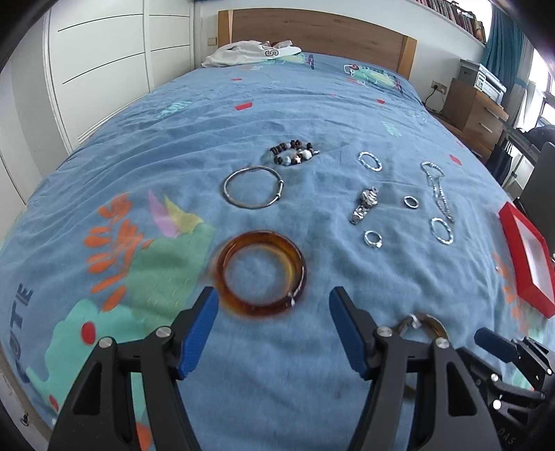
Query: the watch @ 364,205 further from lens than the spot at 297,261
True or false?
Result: True.
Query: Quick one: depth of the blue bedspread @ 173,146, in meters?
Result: 0.274
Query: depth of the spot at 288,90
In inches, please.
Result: 19.5
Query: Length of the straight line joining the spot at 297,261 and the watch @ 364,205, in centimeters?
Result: 11.0
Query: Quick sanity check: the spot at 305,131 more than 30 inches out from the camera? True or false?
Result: False.
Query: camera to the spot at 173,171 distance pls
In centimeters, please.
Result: 24.3
